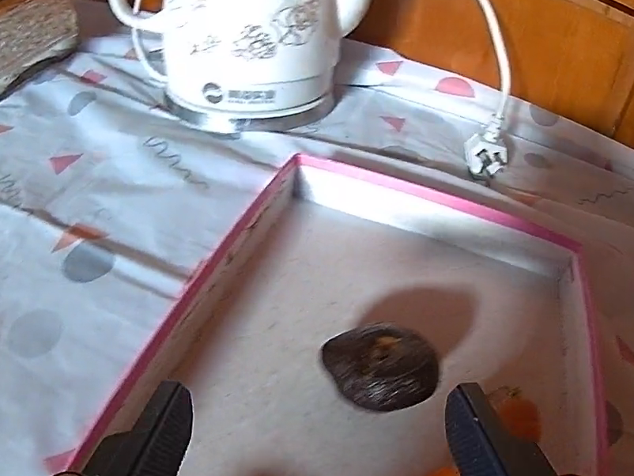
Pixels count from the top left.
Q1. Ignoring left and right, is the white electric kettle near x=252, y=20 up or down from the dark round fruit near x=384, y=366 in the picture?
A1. Up

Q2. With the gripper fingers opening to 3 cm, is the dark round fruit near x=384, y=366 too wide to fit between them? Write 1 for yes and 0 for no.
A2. 1

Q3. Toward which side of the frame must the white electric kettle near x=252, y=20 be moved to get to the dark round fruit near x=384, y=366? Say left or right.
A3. Right

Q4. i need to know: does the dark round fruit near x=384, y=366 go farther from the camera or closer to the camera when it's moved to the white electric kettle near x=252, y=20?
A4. Farther

